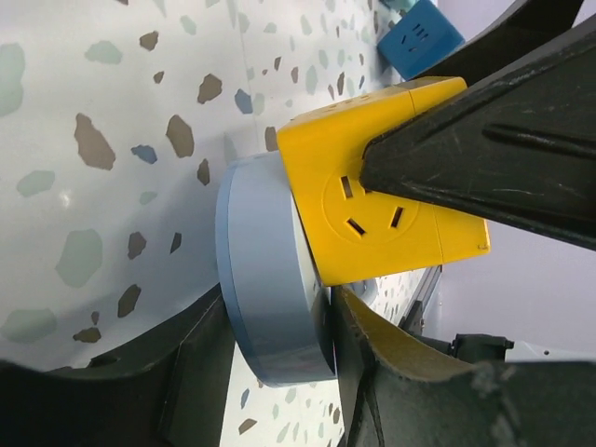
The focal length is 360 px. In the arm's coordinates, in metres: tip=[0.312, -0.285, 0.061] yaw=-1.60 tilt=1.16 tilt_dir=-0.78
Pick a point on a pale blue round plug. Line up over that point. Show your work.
Pale blue round plug: at (256, 251)
Where the gripper would land: (192, 269)
Gap right in the picture ≈ -0.033 m (measured parallel to the ground, though from here the point appears right of the landing spot)
Gap up in the picture ≈ 0.020 m
Picture right, in the arm's axes = (cos(yaw), sin(yaw)) = (cos(-1.60), sin(-1.60)) = (-0.029, -1.000)
Picture up, in the arm's axes = (-sin(yaw), cos(yaw)) = (1.000, -0.029)
Move = gap right × picture right + gap up × picture up = -0.033 × (-0.029, -1.000) + 0.020 × (1.000, -0.029) = (0.021, 0.032) m
Target = tip + move = (0.312, -0.285) + (0.021, 0.032) = (0.333, -0.253) m
Distance to move = √(0.021² + 0.032²) = 0.038 m
Lined up before moving (within 0.02 m)? 0.038 ≥ 0.02, so no
